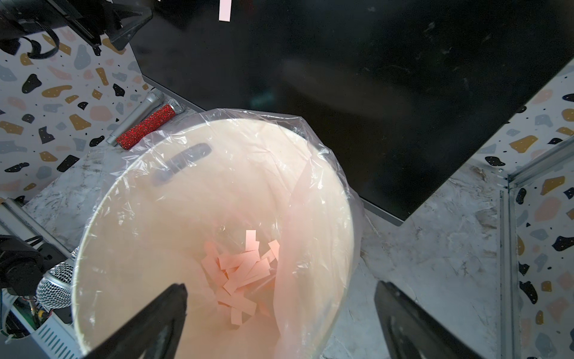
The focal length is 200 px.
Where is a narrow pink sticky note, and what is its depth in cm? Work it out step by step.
Position in the image: (216, 274)
Edges: (205, 257), (222, 285)
Apparent size = √((222 - 205)² + (285 - 257)²) = 33 px
Real size ≈ 5.2 cm
Depth = focal length · real size / apparent size = 200 · 5.2 / 33 = 31.5 cm
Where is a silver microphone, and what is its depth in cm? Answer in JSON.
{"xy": [152, 101], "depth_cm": 68.3}
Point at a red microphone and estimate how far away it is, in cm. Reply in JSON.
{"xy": [130, 137], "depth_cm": 61.0}
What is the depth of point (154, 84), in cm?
46.3
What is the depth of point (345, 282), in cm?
16.8
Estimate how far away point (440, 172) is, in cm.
22.1
